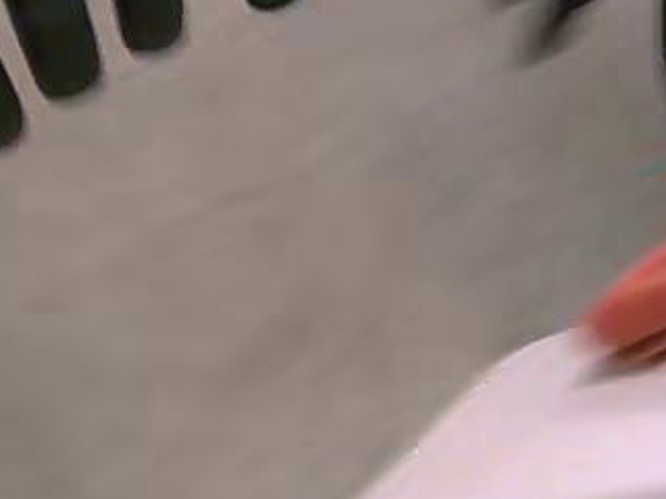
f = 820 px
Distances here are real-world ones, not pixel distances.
what is distance between the spot at 182,410 and the spot at 658,344 Answer: about 0.379 m
Could you check which is nearer to the camera, the spot at 577,48 or the spot at 658,344? Answer: the spot at 658,344
Tell me how far it is between the spot at 662,181 and the spot at 46,208. Answer: about 0.943 m
For this image, is the spot at 182,410 less than 1 m away from the camera? Return a boolean. Answer: true
please estimate depth for the spot at 288,161 Answer: about 0.821 m
Along the viewing direction, how far away is the spot at 46,208? Answer: about 0.648 m
